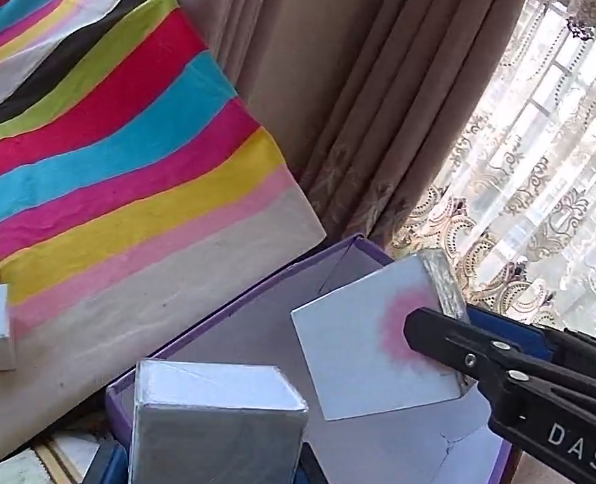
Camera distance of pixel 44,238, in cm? 27.3 centimeters
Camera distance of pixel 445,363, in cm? 15.5 centimeters
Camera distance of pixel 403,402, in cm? 17.6 centimeters
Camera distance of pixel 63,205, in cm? 30.9 centimeters
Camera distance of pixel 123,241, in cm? 30.2 centimeters
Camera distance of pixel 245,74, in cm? 73.4 centimeters
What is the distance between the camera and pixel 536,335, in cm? 16.9 centimeters
